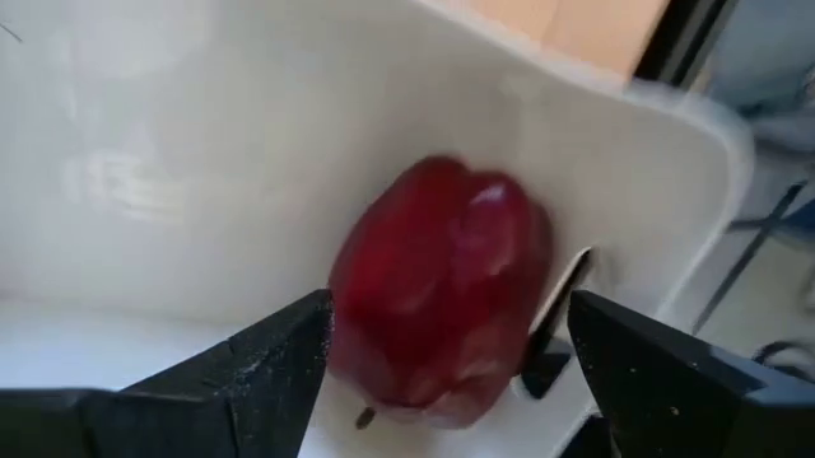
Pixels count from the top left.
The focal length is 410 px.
the dark red apple at <441, 299> z distance from camera	118 mm
